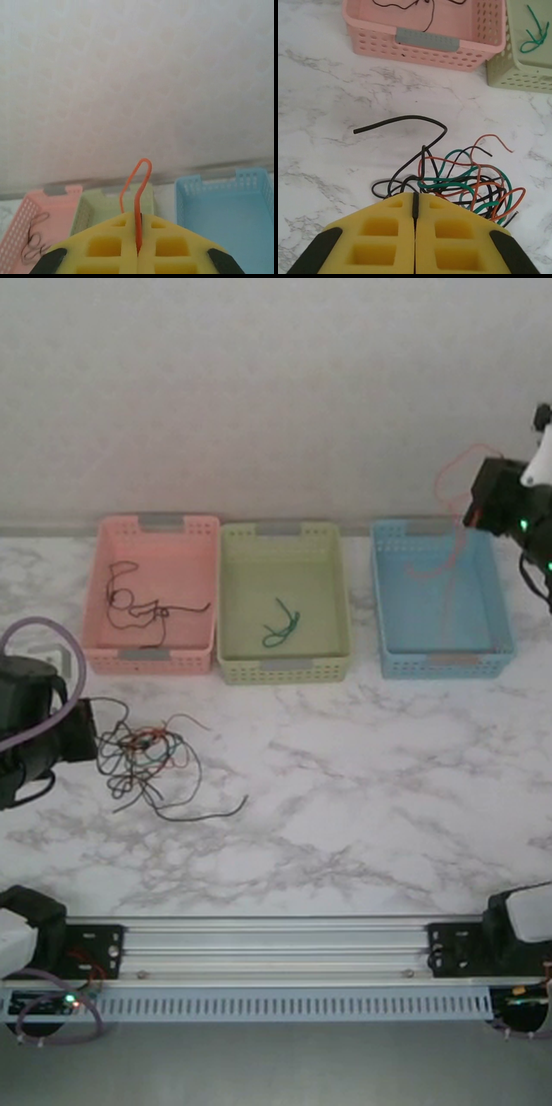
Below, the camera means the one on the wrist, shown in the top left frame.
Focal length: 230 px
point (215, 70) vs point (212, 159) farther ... Point (212, 159).
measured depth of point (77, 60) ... 443 millimetres.
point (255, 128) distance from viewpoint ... 530 millimetres.
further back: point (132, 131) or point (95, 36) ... Point (132, 131).
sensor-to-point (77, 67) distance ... 453 millimetres.
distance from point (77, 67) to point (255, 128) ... 425 millimetres.
